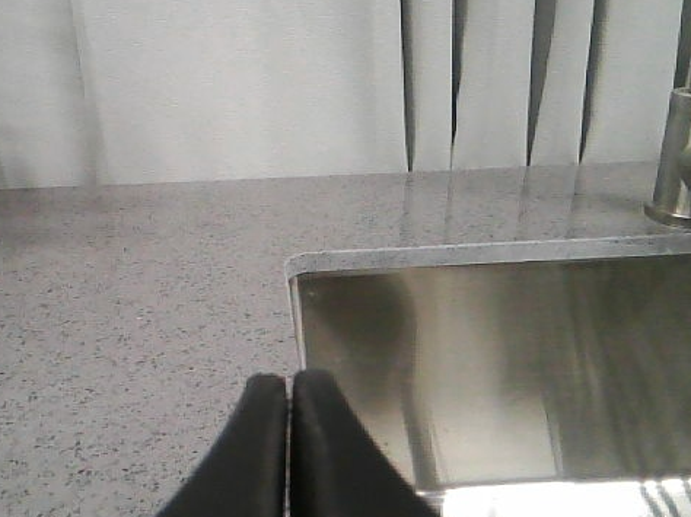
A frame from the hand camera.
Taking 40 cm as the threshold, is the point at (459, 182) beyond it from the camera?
Yes.
